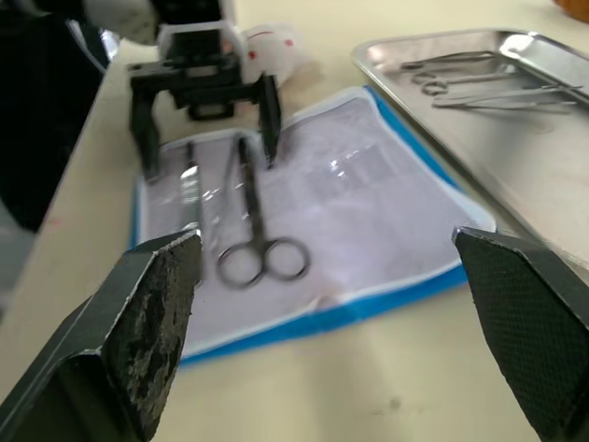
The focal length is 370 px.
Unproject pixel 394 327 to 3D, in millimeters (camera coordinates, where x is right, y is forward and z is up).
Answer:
(44, 162, -47)

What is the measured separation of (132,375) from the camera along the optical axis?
6.1cm

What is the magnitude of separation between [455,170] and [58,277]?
0.786ft

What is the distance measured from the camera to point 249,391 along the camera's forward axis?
14.5cm

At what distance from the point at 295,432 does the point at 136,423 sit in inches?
3.52

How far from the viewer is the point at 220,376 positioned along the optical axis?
0.147 m

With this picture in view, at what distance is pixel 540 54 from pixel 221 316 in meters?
0.380

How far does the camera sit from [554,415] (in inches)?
2.51

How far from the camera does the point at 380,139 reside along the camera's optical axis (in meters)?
0.243

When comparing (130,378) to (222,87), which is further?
(222,87)

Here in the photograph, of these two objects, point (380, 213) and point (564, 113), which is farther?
point (564, 113)

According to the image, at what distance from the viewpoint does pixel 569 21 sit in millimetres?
466

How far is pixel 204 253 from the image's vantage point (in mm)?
189

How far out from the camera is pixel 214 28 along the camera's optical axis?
0.786 ft

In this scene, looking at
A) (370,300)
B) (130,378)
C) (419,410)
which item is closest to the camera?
(130,378)

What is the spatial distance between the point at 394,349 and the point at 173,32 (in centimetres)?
23.4

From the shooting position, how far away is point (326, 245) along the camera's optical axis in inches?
7.60

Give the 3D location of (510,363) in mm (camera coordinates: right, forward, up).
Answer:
(45, 76, -30)

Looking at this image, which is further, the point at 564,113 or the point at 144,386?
the point at 564,113

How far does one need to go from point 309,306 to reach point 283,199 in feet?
0.240

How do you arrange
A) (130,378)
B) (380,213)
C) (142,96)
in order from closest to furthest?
(130,378) < (380,213) < (142,96)

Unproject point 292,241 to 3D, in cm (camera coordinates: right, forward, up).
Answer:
(-0.1, 19.4, -1.1)

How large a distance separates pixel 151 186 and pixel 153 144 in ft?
0.091
